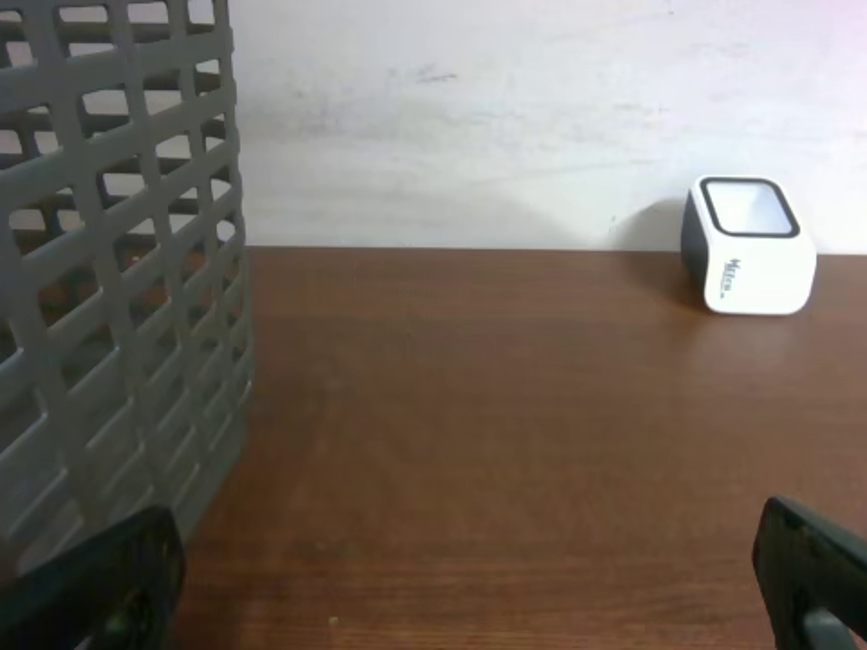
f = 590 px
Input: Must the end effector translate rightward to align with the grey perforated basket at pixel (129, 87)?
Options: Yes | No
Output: No
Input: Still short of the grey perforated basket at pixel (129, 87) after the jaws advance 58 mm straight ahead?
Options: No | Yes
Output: Yes
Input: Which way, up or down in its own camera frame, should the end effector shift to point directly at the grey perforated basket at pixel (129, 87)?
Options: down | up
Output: up
